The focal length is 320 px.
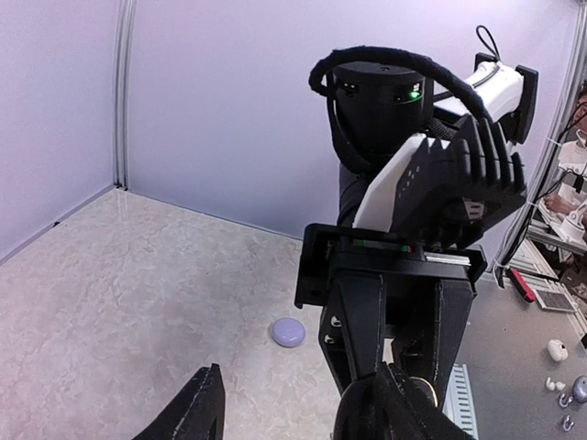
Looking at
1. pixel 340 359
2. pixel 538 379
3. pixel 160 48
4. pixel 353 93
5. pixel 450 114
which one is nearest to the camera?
pixel 340 359

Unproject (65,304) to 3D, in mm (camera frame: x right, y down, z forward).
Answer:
(-358, 131, 408)

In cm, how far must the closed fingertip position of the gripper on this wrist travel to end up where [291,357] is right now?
36.3

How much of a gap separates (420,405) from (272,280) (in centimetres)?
51.0

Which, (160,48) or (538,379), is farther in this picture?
(160,48)

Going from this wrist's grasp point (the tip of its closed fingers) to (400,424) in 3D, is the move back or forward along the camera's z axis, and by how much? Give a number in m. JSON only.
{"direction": "back", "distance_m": 0.023}

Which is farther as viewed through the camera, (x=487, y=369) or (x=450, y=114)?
(x=487, y=369)

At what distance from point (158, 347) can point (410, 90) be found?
16.58 inches

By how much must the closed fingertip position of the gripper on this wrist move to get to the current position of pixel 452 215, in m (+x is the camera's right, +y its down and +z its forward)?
(0.051, -0.052, 0.005)

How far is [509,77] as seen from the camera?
0.981ft

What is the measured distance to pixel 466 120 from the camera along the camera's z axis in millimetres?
87

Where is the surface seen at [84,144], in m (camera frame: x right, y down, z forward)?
(-0.497, -0.181, 0.644)

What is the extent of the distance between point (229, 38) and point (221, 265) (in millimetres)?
469

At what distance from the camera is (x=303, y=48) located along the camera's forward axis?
0.590m

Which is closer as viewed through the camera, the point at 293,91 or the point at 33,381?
the point at 33,381

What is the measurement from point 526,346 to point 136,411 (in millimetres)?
673

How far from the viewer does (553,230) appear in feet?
3.340

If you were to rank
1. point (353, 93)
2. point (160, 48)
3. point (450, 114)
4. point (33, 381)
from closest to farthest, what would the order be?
1. point (353, 93)
2. point (450, 114)
3. point (33, 381)
4. point (160, 48)

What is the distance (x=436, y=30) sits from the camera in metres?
0.518

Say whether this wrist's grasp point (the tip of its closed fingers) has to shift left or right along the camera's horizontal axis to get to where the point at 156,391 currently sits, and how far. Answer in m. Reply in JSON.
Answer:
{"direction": "left", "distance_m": 0.171}

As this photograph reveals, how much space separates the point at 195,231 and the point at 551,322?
83.7cm

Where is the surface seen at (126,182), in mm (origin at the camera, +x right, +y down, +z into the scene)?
(-473, -106, 824)

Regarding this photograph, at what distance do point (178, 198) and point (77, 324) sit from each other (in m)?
0.476

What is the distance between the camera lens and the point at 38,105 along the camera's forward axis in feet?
1.536

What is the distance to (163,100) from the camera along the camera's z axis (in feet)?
2.294

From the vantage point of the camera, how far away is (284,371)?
40.6 centimetres

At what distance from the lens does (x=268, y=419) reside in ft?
1.109
